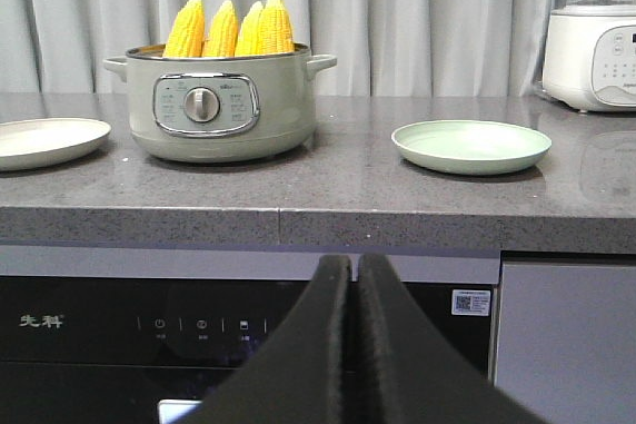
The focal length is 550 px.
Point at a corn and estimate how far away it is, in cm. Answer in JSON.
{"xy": [230, 29], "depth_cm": 81.1}
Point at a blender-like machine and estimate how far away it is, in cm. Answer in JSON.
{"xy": [617, 13], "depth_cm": 91.4}
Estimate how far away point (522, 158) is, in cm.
62.6
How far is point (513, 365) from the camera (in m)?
0.607
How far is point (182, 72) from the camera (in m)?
0.633
